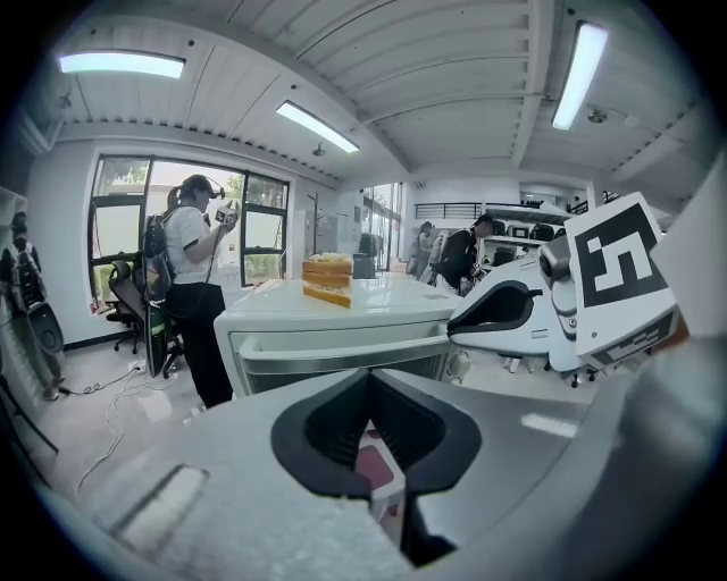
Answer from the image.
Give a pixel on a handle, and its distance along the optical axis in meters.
column 341, row 353, 0.17 meters
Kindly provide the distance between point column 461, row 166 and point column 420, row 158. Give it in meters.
0.74 meters
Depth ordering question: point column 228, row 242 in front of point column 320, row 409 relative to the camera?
no
